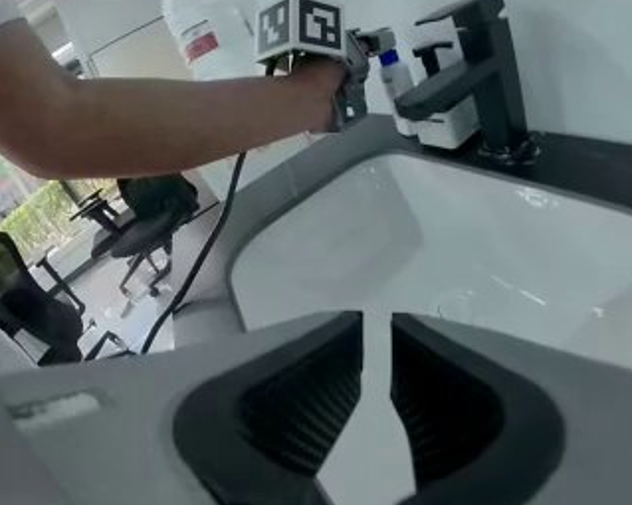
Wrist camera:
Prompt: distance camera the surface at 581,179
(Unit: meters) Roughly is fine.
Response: 0.21 m.

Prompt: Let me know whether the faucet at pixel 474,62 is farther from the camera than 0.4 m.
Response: No.

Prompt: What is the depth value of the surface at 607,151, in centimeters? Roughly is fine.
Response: 21 cm.

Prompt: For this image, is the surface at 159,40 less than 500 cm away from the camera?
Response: Yes.

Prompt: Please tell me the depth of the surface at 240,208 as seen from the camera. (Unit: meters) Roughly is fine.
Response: 0.53 m.

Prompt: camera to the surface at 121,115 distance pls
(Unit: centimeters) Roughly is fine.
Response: 22 cm.

